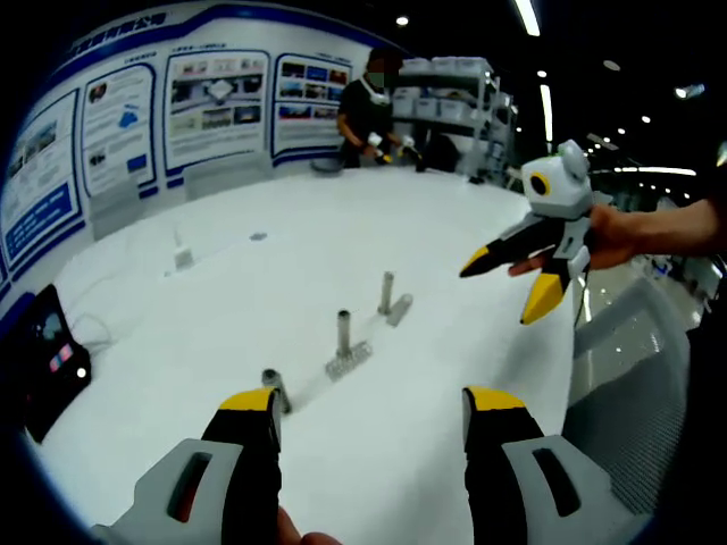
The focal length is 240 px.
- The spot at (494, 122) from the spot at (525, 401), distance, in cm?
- 347.6 cm
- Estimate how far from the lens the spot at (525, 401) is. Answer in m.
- 0.192 m
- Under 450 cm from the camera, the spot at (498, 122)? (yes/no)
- Yes
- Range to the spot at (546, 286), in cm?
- 14.5 cm
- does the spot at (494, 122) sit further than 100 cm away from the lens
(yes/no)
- Yes
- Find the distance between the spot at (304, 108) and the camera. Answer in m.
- 1.908 m
